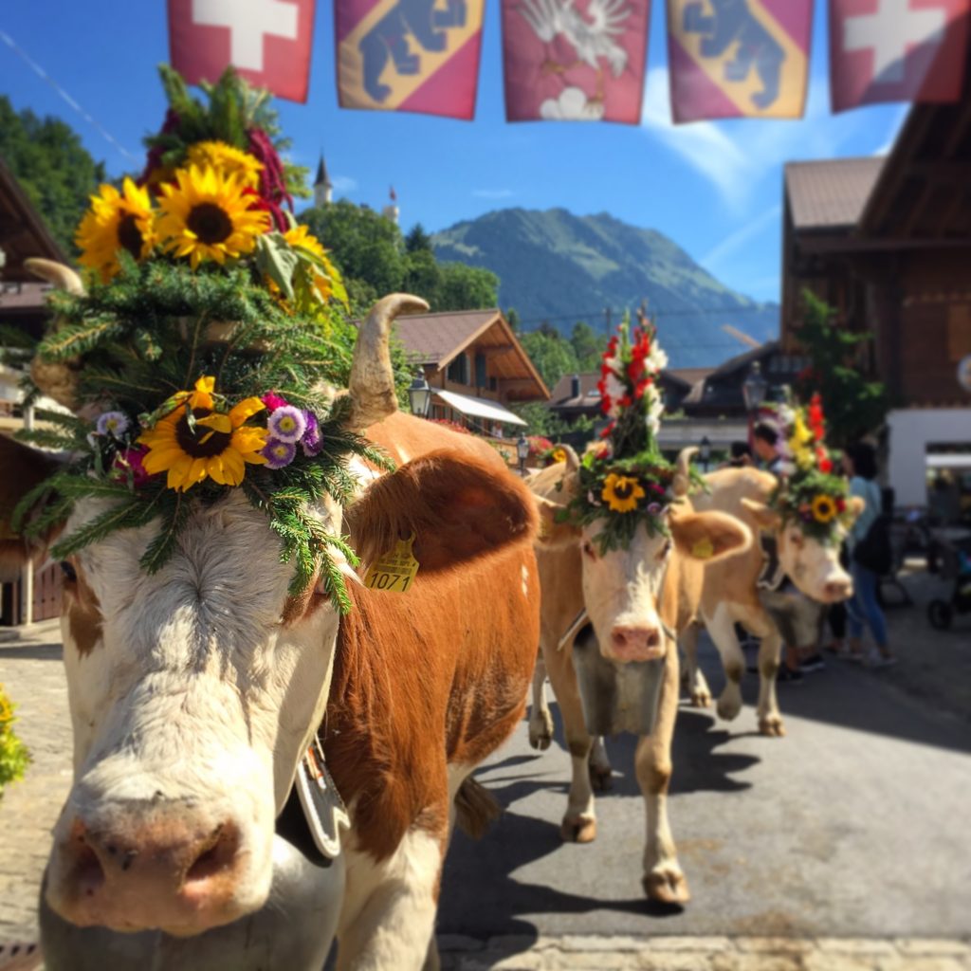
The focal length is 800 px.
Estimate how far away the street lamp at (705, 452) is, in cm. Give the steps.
Edges: (705, 436), (704, 472)
Real size ≈ 37.9 cm
Apparent size = √((705 − 704)² + (472 − 436)²) = 36 px
Depth = focal length × real size ÷ apparent size = 800 × 37.9 ÷ 36 = 842.2 cm
